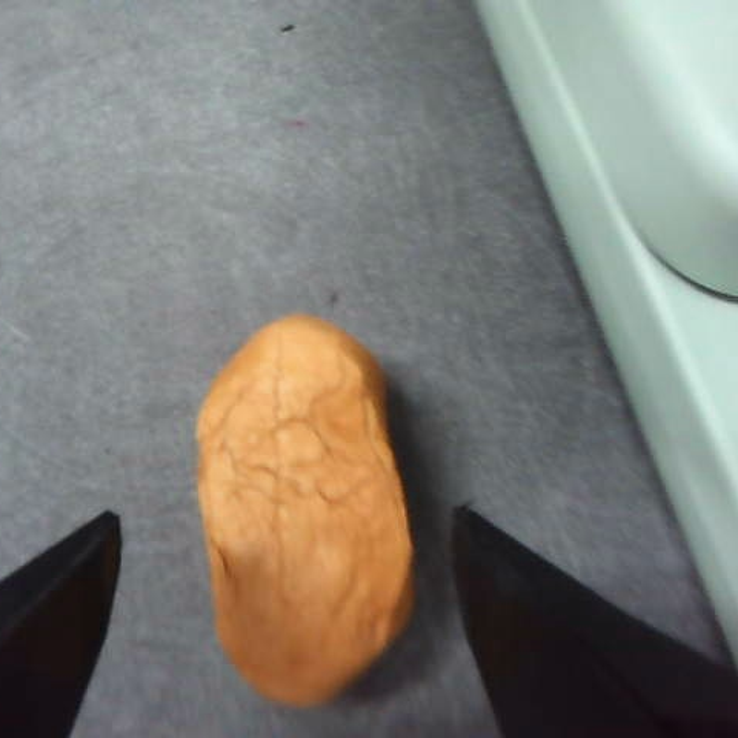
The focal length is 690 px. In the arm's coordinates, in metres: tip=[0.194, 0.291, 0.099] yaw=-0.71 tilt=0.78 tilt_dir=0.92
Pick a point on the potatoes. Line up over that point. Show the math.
Potatoes: pixel (303, 501)
Going straight down, the gripper lands at: (295, 556)
Gap right in the image ≈ 0.002 m
Gap up in the image ≈ 0.012 m
Image right, in the arm's axes = (cos(yaw), sin(yaw)) = (cos(-0.71), sin(-0.71)) = (0.758, -0.652)
Image up, in the arm's axes = (-sin(yaw), cos(yaw)) = (0.652, 0.758)
Move = gap right × image right + gap up × image up = 0.002 × (0.758, -0.652) + 0.012 × (0.652, 0.758) = (0.009, 0.008) m
Goal = tip + move = (0.194, 0.291) + (0.009, 0.008) = (0.203, 0.299) m
Length of the move = √(0.009² + 0.008²) = 0.012 m
Lined up already (within 0.02 m)? 0.012 < 0.02, so yes
